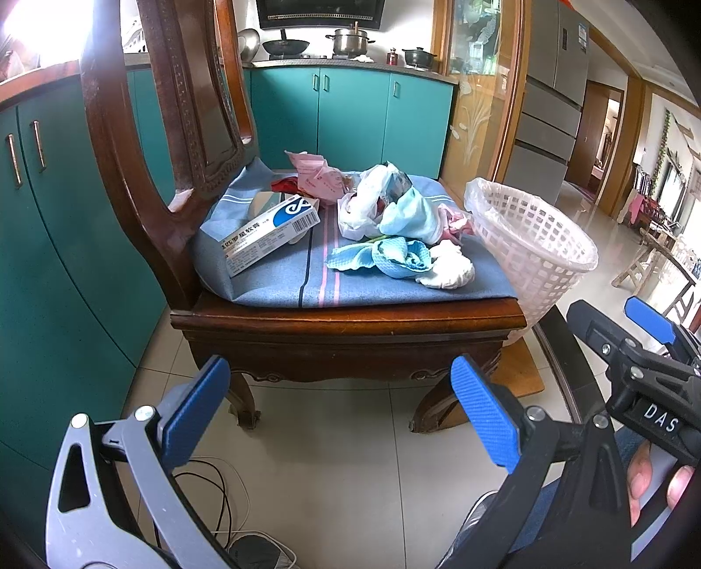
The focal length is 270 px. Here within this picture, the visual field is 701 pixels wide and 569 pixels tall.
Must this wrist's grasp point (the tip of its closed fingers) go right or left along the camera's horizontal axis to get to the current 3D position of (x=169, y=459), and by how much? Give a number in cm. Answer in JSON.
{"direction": "left", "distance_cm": 4.9}

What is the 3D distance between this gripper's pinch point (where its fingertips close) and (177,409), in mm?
82

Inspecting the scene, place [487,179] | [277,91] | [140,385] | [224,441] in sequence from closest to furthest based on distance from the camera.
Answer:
[224,441] < [140,385] < [487,179] < [277,91]

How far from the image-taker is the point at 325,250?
34.1 cm

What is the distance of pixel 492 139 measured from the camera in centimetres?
102.0

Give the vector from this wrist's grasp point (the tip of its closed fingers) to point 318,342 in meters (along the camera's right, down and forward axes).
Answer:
(-0.021, 0.027, 0.140)

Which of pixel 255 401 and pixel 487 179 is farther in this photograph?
pixel 487 179

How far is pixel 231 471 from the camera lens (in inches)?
17.42

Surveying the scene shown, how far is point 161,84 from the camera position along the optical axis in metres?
0.19

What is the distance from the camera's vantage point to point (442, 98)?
1.31 m

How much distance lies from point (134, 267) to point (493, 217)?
2.559ft

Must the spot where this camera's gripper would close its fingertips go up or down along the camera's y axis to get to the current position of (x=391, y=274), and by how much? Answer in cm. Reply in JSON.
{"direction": "up", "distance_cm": 4.3}

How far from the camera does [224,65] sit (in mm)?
352

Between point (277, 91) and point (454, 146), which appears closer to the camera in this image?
point (277, 91)

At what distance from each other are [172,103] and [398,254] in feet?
1.02

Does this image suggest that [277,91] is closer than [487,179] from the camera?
No

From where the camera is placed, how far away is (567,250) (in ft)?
1.34

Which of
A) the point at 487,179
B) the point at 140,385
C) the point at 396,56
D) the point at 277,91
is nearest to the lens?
the point at 140,385

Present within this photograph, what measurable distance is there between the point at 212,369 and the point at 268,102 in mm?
1704

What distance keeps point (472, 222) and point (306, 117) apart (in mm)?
1479

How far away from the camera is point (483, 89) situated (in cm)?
100.6

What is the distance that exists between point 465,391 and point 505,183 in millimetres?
1925

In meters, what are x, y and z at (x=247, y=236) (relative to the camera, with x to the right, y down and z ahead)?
(-0.110, -0.054, 0.306)

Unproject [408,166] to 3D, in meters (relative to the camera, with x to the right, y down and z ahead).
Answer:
(0.462, -0.776, 1.649)

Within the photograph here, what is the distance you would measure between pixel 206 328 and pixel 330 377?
159 mm

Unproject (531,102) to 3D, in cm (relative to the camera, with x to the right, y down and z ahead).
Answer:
(122.5, -114.9, 109.4)

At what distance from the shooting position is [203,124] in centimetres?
27.8
